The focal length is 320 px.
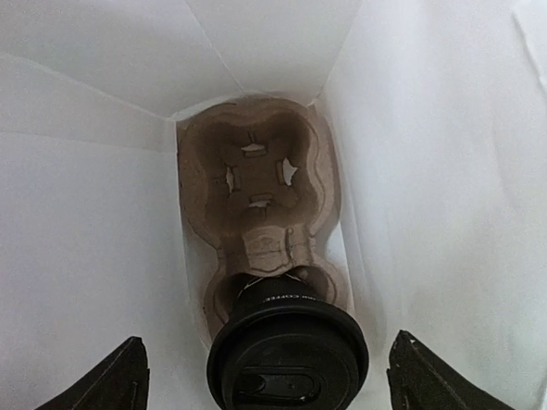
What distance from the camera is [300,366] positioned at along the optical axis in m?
0.145

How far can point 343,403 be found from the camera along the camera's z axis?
149 mm

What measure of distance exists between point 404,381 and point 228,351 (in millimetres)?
93

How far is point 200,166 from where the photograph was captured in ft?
0.713

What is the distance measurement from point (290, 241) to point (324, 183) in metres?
0.047

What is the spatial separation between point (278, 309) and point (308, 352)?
0.087ft

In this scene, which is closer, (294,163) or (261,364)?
(261,364)

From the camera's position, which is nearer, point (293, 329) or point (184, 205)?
point (293, 329)

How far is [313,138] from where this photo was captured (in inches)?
8.64

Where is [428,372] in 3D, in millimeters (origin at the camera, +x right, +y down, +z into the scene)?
(41, 45, 71)

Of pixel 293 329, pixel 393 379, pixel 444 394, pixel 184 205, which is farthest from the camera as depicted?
pixel 184 205

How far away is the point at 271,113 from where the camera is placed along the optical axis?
0.703 ft

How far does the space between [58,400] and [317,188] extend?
0.643 ft

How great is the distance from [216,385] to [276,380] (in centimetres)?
3.2

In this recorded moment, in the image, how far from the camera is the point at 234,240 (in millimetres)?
225

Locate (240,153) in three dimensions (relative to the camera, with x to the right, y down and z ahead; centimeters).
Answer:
(-2.5, -3.8, 23.3)

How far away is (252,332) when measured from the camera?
14.9 cm

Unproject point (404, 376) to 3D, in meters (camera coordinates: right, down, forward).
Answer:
(0.041, 0.053, 0.084)

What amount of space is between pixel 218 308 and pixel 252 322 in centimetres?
7.9

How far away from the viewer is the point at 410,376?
8.1 centimetres

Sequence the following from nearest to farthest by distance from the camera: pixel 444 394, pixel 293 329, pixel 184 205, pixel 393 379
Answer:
pixel 444 394, pixel 393 379, pixel 293 329, pixel 184 205

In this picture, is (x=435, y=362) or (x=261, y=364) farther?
(x=261, y=364)

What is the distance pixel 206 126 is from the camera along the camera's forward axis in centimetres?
21.7
